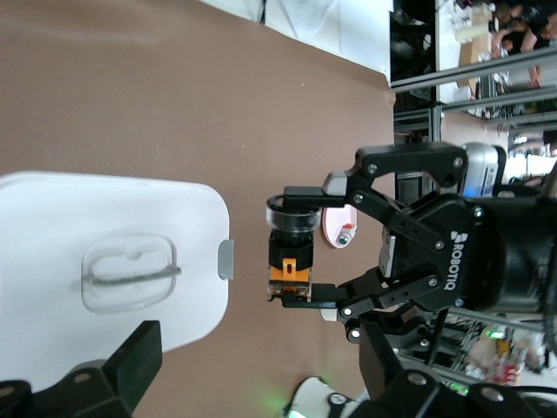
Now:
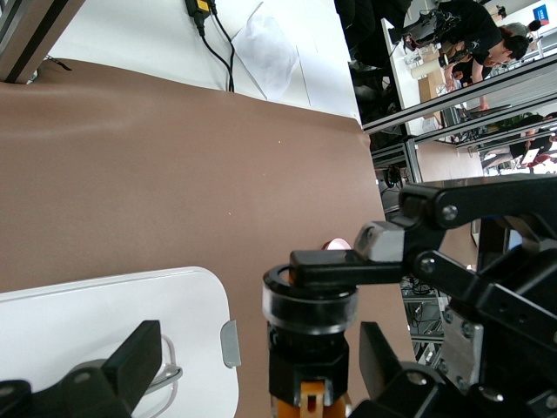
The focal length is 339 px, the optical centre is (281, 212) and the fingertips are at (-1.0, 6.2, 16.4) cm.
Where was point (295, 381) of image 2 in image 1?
[281, 257]
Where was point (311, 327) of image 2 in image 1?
[290, 228]
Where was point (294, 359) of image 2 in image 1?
[281, 245]
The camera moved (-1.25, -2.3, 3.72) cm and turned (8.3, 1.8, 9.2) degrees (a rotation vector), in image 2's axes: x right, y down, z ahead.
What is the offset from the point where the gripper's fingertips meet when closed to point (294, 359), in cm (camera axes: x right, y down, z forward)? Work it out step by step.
Match in image 1: (281, 245)
Lens distortion: small
Corrected for the turn = (281, 245) rotated by (-8.3, -1.8, -9.2) degrees = (280, 296)
Parallax in y = 296 - 359 = -63 px
Pixels from centre = 296 - 212 = 84 px
Depth = (focal length × move down - pixels from centre × move ahead) / parallax = (339 × (-2.3) - 84 × 3.72) / (-63) = (-779.7 - 312.48) / (-63) = -1092.18 / (-63) = 17.3 cm
Right of the camera = (x - centre x) × depth / focal length = (294 - 281) × 17.3 / 339 = 0.7 cm
Down from the camera = (y - centre y) × depth / focal length = (359 - 212) × 17.3 / 339 = 7.5 cm
From the fingertips = (right, down, depth) - fingertips = (0.7, 7.5, 17.3) - (-1.0, 6.2, 16.4) = (1.7, 1.3, 0.9) cm
Would the fingertips close on that exact spot? maybe
